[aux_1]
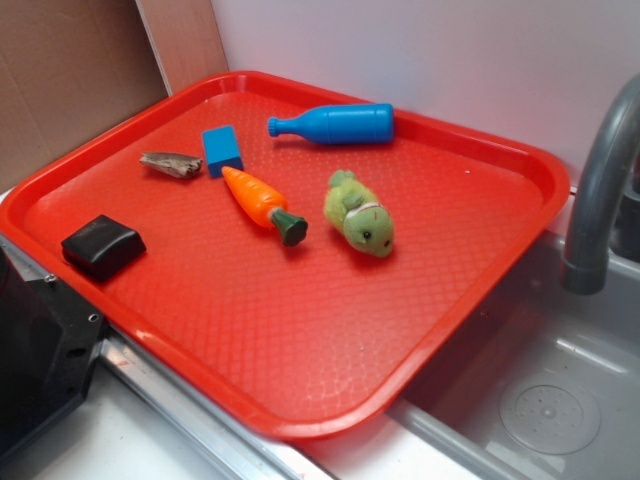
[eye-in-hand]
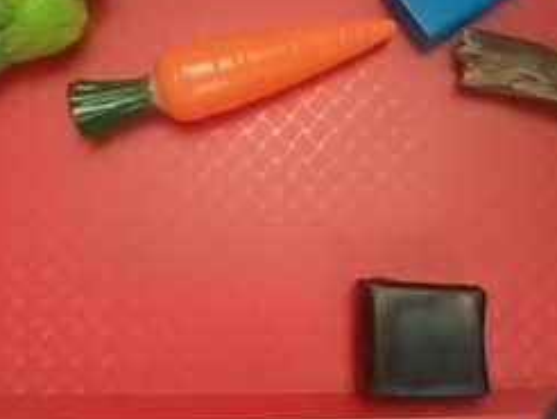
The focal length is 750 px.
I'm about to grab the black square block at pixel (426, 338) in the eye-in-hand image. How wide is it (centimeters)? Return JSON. {"value_cm": 4.4}
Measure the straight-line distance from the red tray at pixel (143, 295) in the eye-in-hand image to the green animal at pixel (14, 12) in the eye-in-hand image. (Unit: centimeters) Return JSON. {"value_cm": 11.3}
